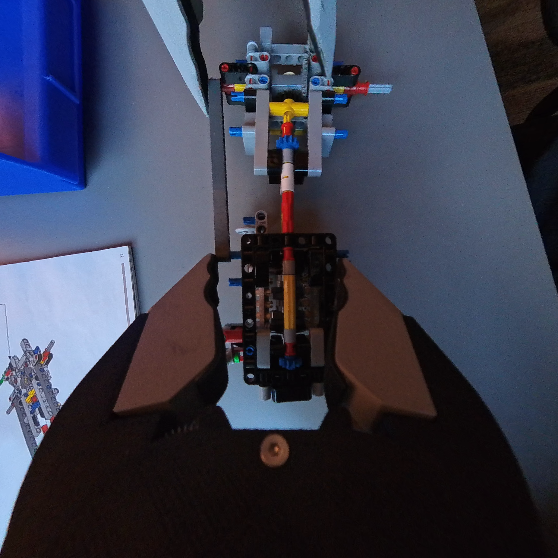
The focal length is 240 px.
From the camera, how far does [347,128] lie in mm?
192

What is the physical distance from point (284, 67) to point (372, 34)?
9.2 cm

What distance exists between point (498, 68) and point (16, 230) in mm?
1355

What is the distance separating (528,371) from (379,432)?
0.634ft

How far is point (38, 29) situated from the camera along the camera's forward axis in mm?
158

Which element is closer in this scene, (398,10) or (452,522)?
(452,522)

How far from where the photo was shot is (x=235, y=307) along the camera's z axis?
0.640ft

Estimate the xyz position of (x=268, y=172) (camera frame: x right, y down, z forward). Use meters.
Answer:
(-0.007, -0.065, 0.147)

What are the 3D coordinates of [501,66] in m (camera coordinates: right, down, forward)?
(0.762, -0.730, 0.848)

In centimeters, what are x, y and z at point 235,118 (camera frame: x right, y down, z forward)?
(-3.6, -13.1, 20.0)

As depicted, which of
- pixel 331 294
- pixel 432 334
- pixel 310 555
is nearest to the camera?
pixel 310 555

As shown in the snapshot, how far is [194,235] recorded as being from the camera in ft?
0.65

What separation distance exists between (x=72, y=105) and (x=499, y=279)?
0.34 m

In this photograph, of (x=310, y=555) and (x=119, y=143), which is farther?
(x=119, y=143)

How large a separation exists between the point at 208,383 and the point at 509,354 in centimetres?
21.9

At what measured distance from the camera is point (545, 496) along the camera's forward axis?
173mm

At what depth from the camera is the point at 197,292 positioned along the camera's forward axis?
10.1 centimetres

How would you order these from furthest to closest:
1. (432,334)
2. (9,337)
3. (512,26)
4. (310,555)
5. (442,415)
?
1. (512,26)
2. (9,337)
3. (432,334)
4. (442,415)
5. (310,555)

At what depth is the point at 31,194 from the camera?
211 mm

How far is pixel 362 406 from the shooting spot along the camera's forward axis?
0.07 metres

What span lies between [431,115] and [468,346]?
17.7 centimetres

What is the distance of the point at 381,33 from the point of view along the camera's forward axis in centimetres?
19.2

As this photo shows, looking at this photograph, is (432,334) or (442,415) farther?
(432,334)
